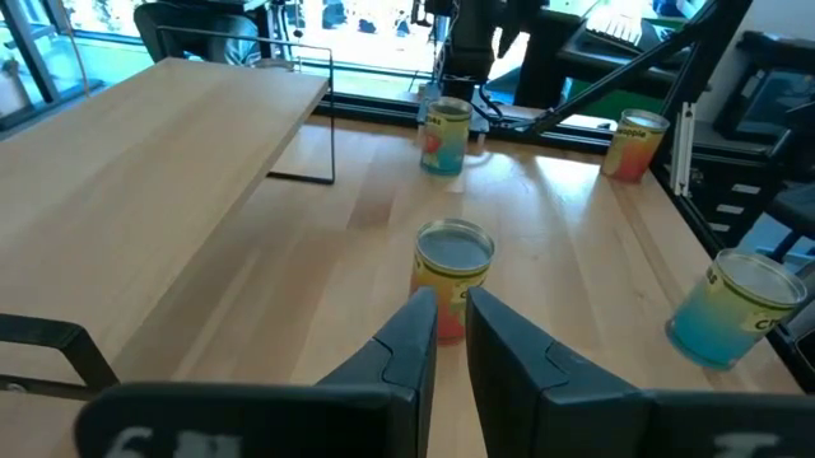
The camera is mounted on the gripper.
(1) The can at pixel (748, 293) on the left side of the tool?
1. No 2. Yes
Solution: 1
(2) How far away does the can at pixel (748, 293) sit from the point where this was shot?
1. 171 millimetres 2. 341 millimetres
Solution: 2
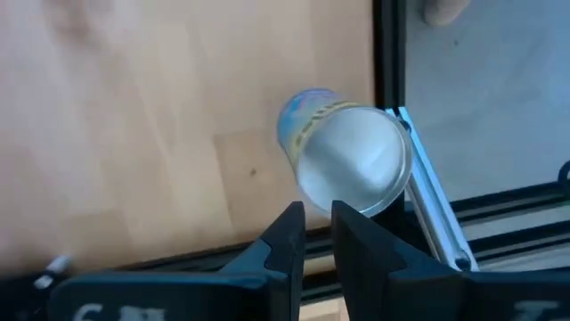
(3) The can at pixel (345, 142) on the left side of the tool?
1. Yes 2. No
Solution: 2
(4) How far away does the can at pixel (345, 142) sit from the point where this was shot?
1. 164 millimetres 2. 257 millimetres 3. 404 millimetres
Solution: 1
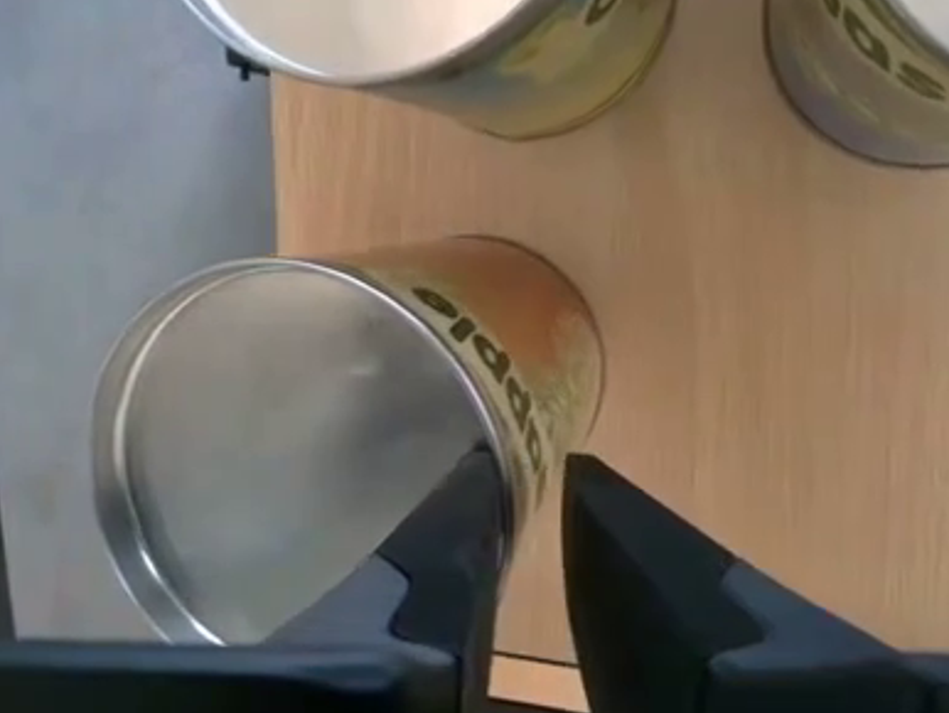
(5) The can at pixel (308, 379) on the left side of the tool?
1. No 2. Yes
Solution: 2
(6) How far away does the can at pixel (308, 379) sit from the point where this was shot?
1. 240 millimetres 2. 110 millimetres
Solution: 2
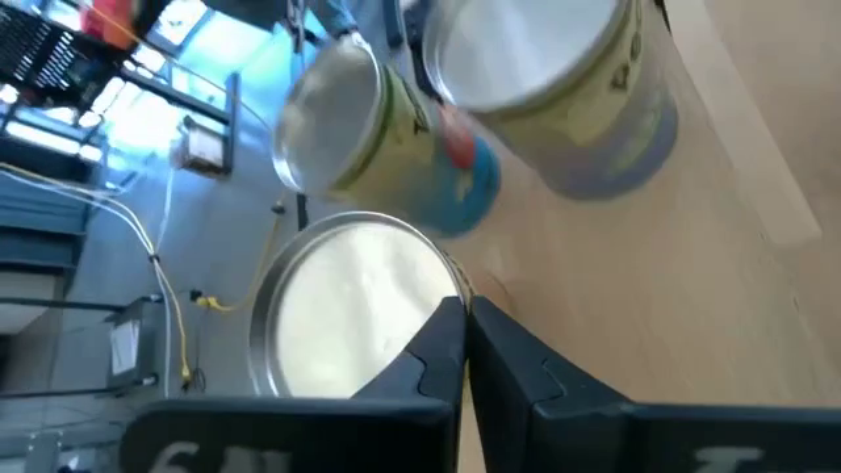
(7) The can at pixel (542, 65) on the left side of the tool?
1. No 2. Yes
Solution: 1
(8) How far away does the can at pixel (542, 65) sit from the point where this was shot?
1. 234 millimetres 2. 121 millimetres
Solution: 2
